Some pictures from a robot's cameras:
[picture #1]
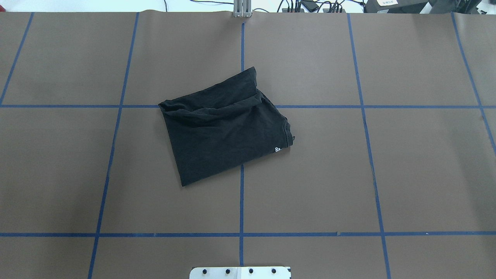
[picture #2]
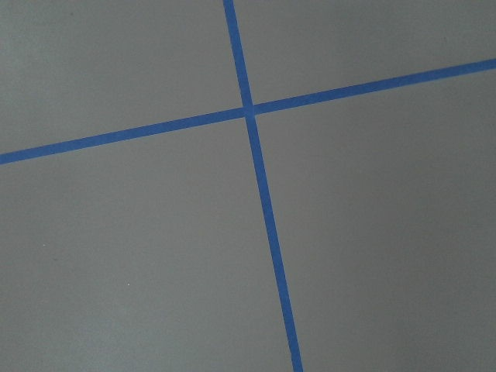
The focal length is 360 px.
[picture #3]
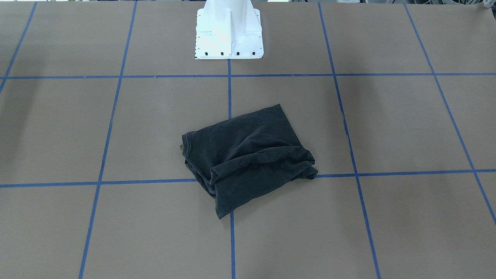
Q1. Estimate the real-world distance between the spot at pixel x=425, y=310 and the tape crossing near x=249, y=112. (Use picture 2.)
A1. 275 millimeters

